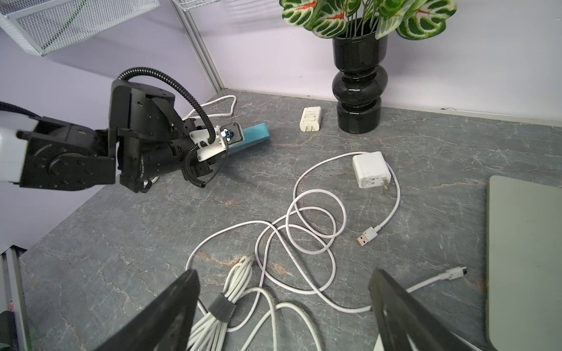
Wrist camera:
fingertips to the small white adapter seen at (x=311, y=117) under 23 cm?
No.
